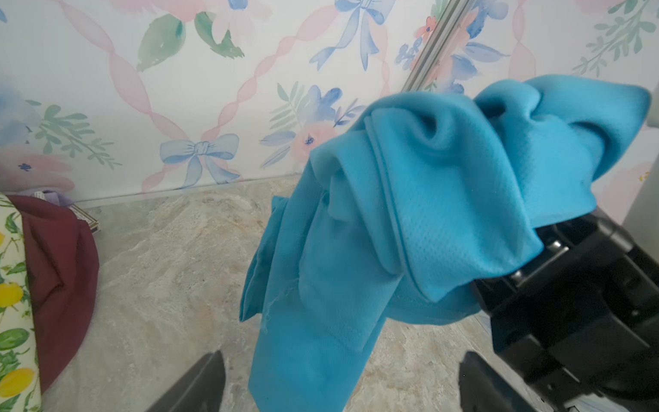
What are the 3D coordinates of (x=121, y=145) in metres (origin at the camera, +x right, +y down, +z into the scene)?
(-0.336, -0.092, 0.482)

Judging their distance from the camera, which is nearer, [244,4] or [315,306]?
[315,306]

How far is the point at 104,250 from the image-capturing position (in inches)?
17.86

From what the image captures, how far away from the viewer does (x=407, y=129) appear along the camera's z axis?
114 mm

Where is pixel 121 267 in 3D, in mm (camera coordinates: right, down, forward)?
(-308, 85, 447)

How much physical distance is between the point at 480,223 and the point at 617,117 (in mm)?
71

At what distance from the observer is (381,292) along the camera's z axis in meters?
0.135

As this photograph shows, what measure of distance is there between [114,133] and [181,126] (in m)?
0.095

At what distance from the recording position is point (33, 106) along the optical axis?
388 millimetres

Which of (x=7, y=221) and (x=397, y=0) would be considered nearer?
(x=7, y=221)

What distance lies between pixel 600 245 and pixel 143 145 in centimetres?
58.5

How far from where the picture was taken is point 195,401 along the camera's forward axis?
0.254ft

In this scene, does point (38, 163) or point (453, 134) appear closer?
point (453, 134)

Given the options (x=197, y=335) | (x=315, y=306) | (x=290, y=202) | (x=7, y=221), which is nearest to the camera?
(x=315, y=306)

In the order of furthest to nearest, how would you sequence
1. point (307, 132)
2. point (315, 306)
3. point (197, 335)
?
point (307, 132) → point (197, 335) → point (315, 306)

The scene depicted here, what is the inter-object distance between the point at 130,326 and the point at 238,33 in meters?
0.427

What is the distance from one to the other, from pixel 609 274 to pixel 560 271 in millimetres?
17

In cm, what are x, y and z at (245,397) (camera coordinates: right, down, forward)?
(-11.1, 24.0, 39.8)

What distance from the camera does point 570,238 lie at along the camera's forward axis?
0.118 metres

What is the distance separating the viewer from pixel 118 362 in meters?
0.374

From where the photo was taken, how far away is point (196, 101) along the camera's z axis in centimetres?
49.8

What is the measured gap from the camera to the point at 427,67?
713mm

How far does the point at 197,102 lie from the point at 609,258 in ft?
1.793
